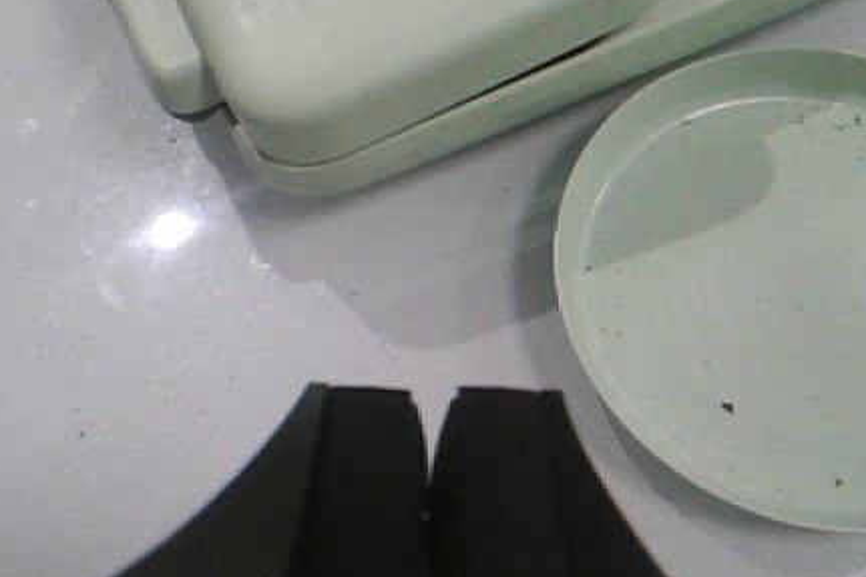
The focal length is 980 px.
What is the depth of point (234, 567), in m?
0.078
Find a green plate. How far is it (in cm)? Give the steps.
Pixel: (816, 282)
Endpoints: (815, 51), (815, 529)
Apparent size = 529 − 51 = 478 px
Physical size ≈ 18.3 cm
Depth = focal length × physical size ÷ apparent size = 980 × 18.3 ÷ 478 = 37.5 cm
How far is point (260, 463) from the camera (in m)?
0.096
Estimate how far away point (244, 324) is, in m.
0.376
